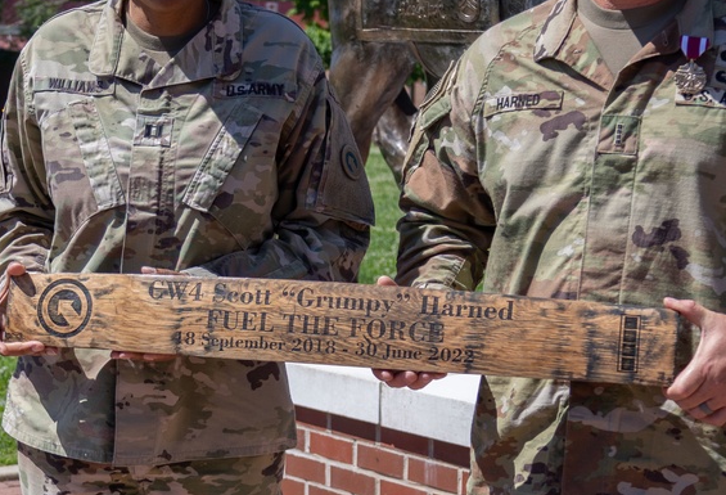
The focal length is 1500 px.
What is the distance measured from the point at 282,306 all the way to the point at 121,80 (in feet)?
2.25

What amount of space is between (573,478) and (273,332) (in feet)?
2.03

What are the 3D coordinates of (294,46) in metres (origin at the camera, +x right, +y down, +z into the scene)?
(-0.15, -0.44, 3.26)

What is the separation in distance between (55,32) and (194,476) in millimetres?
1013

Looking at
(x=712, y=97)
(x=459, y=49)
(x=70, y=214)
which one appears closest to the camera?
(x=712, y=97)

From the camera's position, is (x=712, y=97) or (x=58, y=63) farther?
(x=58, y=63)

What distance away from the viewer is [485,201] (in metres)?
3.01

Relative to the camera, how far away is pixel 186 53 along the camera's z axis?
317 centimetres

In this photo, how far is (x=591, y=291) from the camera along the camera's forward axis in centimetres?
276

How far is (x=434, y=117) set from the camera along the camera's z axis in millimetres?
3001

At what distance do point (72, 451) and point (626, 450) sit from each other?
3.69 ft

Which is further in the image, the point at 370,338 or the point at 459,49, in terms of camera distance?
the point at 459,49

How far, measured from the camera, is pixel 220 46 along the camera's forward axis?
125 inches

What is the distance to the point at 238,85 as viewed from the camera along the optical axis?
10.4 feet

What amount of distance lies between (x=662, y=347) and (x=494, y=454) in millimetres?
422

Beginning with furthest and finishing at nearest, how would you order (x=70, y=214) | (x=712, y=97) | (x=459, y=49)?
(x=459, y=49) > (x=70, y=214) > (x=712, y=97)

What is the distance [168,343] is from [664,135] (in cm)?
101

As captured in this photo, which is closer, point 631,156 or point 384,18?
point 631,156

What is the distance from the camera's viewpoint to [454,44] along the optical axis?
6636 millimetres

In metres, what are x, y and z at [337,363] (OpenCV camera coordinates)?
(-0.05, 0.22, 2.80)

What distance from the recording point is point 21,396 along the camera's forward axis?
3218 millimetres

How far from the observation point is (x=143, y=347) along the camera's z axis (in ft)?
9.50

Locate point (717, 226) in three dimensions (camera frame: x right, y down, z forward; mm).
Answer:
(639, -37, 2684)
